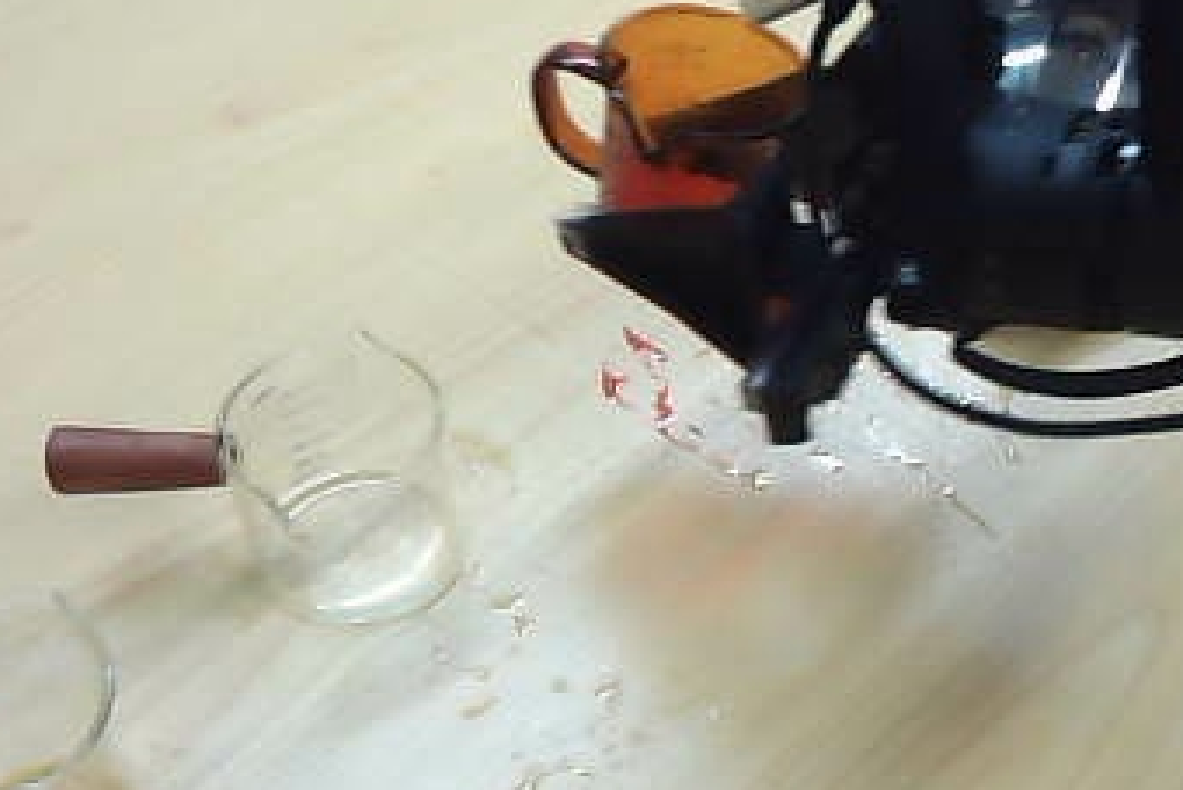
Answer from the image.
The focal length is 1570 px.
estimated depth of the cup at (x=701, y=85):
406 millimetres
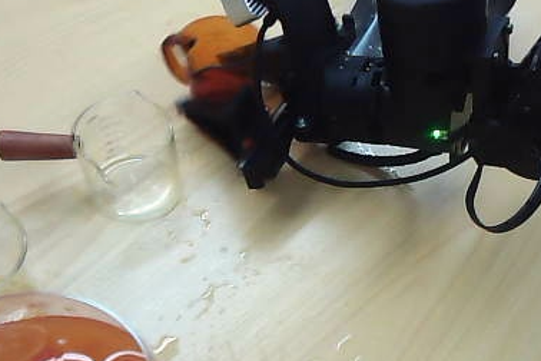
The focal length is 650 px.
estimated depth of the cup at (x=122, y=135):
473 millimetres
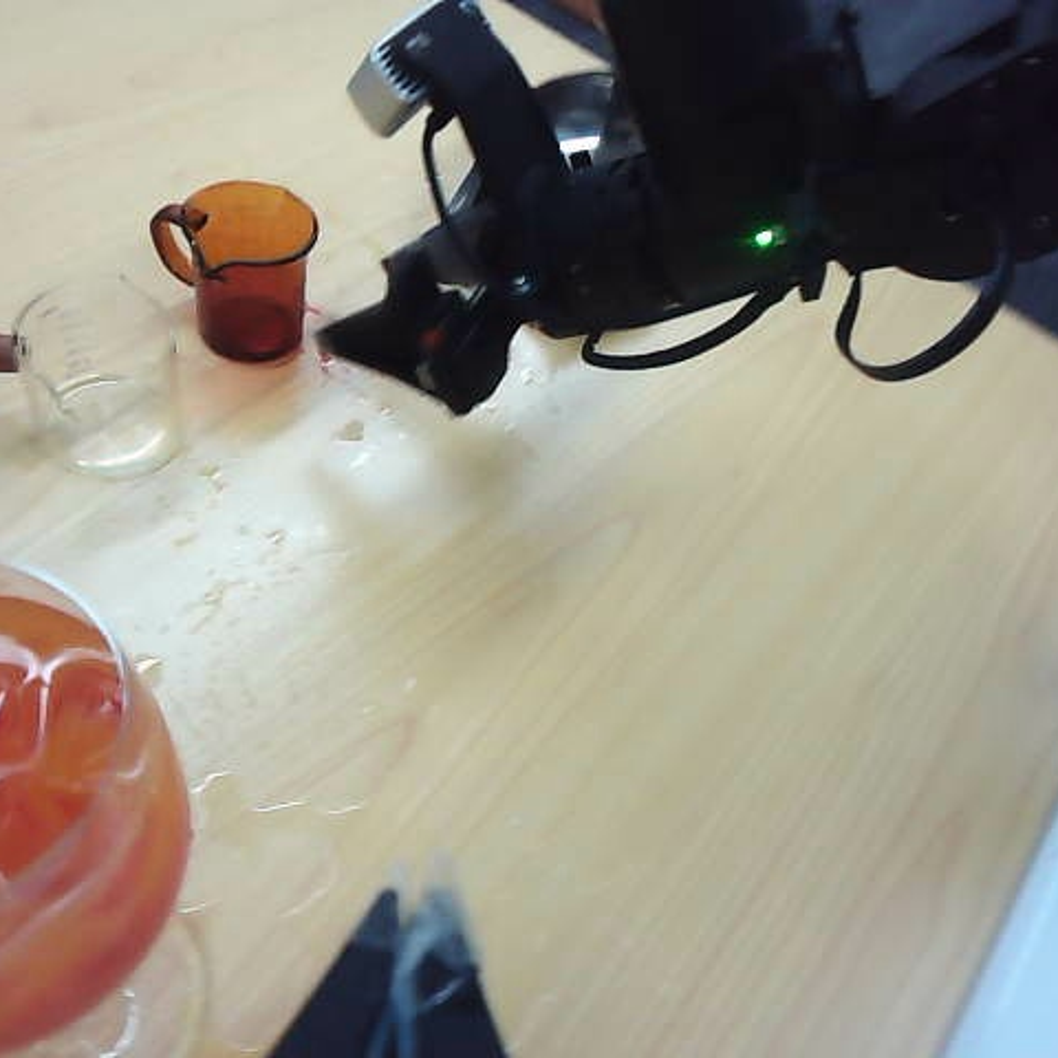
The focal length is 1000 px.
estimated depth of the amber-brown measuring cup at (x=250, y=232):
458 millimetres
